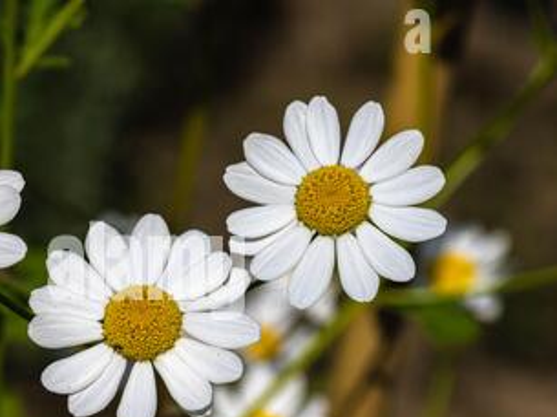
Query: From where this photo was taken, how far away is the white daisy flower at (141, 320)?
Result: 17.1 cm
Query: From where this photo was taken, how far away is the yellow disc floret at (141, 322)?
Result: 17.1 cm
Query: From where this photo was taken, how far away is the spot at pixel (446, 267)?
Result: 25.5 cm
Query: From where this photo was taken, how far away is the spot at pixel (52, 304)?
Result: 16.7 cm
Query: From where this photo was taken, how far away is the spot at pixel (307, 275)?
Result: 16.9 cm
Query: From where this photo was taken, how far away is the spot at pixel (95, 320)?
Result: 17.2 cm
